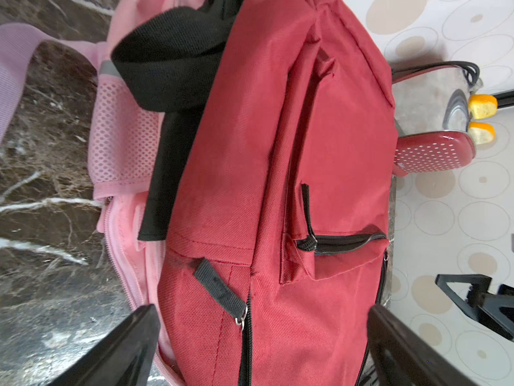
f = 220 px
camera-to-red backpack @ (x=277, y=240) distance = 0.163 m
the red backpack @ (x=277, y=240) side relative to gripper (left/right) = right
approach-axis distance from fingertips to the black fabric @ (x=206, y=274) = 0.028 m
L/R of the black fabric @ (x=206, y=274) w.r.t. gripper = left
